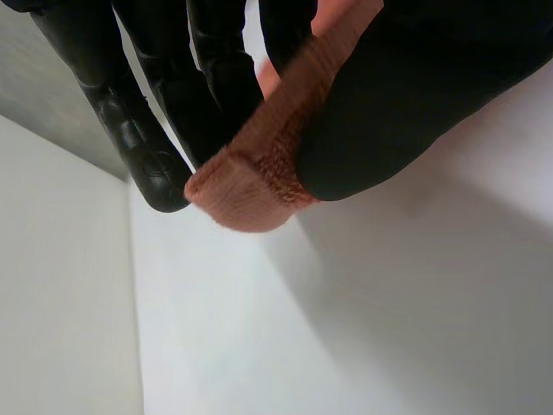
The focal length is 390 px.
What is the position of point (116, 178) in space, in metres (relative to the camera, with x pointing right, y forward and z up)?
(-0.288, 0.701, 0.052)

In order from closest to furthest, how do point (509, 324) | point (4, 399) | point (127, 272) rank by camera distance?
point (509, 324) < point (4, 399) < point (127, 272)

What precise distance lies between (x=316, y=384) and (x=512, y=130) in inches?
6.53

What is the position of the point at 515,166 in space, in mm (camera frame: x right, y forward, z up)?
(114, 186, 20)

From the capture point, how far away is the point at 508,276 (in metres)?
0.170

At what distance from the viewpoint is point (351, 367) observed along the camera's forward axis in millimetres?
202

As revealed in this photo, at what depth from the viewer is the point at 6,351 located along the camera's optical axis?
30.3cm

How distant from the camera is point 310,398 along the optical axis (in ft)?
0.694

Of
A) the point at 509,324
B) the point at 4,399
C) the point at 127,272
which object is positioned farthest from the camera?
the point at 127,272

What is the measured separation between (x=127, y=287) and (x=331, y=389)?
31.9 cm

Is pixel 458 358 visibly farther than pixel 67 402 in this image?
No

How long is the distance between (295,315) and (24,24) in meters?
0.609

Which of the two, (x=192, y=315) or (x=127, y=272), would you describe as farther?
(x=127, y=272)

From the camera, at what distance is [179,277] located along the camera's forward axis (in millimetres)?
377

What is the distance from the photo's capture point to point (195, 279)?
354mm

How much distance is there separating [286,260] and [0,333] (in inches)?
9.48

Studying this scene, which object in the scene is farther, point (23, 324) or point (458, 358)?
point (23, 324)

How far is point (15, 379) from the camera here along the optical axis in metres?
0.289

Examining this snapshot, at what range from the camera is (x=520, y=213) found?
6.96 inches

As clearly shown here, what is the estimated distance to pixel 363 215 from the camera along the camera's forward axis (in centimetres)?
23.9

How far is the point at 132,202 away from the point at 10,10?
32.6 centimetres

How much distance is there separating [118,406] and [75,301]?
0.395 ft

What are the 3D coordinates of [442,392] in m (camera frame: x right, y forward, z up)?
(0.072, 0.169, -0.080)
